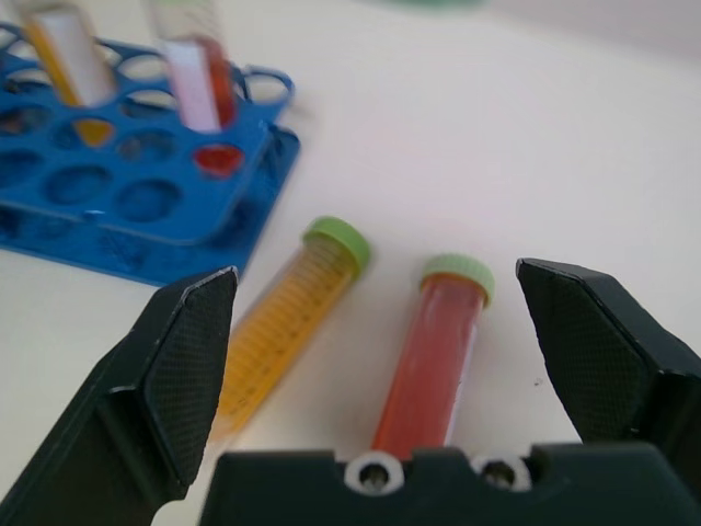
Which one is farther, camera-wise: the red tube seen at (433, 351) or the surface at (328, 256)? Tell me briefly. Farther: the surface at (328, 256)
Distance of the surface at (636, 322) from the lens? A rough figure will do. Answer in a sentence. Its depth is about 7 cm.
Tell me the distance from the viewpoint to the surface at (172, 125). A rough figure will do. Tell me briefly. 22 cm from the camera.
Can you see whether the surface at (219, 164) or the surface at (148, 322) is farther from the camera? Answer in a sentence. It's the surface at (219, 164).
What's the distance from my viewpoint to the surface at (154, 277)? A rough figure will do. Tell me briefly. About 21 cm from the camera.
